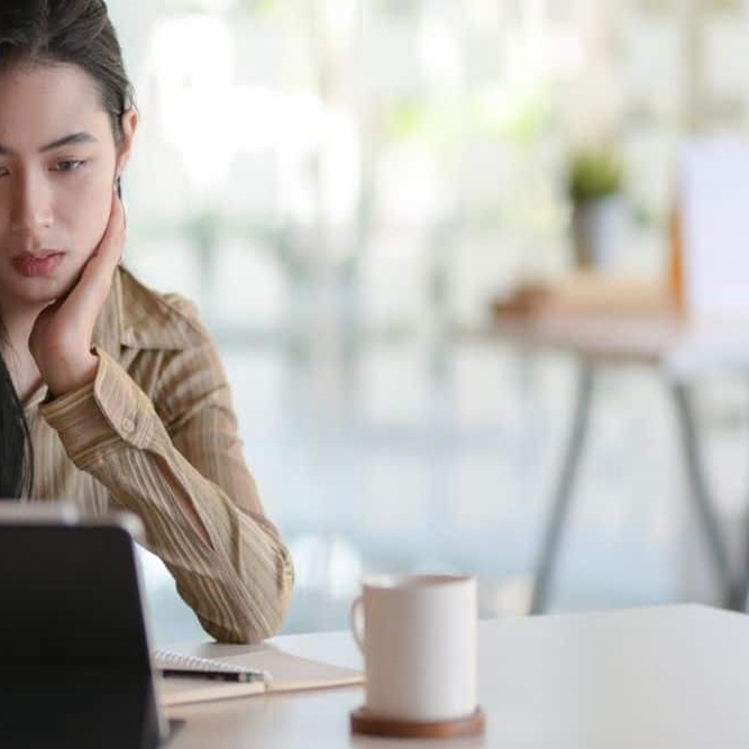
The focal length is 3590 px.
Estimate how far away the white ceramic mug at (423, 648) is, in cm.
213.5
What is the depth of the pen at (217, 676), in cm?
231.1
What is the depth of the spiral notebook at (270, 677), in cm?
231.0
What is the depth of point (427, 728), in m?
2.142
